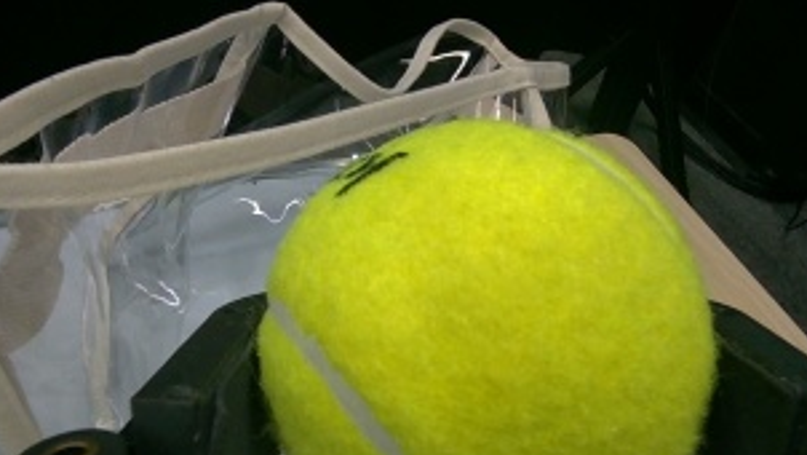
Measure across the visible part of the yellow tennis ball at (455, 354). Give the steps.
True size ≈ 6.0 cm
Endpoints: (271, 412), (700, 278)
Size in the image = sqrt((700 - 271)^2 + (412 - 278)^2) = 449 px
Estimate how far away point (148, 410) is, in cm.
6.7
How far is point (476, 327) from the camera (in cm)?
6.6
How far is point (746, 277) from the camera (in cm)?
45.0
